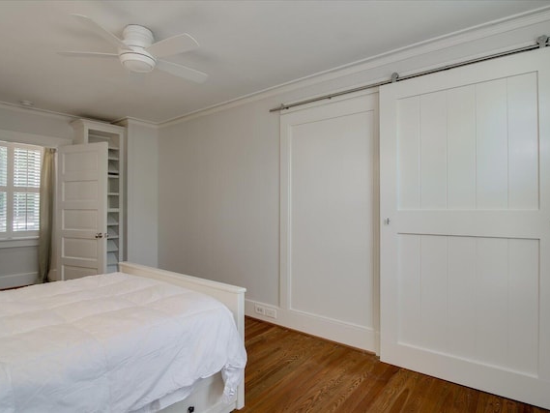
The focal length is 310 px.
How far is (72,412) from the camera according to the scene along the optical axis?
3.63 ft

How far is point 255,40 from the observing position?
2.31 metres

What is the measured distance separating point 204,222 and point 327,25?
261cm

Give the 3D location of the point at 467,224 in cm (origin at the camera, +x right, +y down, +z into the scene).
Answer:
(132, 13, 218)

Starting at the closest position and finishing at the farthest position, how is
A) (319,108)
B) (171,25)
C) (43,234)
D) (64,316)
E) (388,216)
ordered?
(64,316)
(171,25)
(388,216)
(319,108)
(43,234)

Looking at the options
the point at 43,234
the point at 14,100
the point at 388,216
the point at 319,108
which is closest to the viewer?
the point at 388,216

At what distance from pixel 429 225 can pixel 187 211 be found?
2.94 m

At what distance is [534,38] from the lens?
2033 mm

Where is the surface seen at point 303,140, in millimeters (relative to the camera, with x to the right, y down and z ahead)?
(269, -636, 3031)

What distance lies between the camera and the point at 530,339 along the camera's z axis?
198 centimetres

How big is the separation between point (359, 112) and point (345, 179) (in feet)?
1.89

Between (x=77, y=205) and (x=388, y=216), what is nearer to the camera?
(x=388, y=216)

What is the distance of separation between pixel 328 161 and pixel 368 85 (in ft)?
2.32

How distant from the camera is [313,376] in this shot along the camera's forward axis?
2.25 metres

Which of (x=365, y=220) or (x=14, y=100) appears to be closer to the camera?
(x=365, y=220)

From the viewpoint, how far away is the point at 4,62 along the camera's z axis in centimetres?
259

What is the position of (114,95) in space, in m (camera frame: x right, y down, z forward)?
(-1.76, -1.22, 3.39)

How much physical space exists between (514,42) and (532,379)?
2143 millimetres

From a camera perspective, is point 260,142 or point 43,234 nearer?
point 260,142

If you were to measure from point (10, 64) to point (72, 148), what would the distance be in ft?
4.47

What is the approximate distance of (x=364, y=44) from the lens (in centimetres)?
240

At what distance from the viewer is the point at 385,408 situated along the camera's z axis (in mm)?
1902

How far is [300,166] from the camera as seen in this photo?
10.0 feet
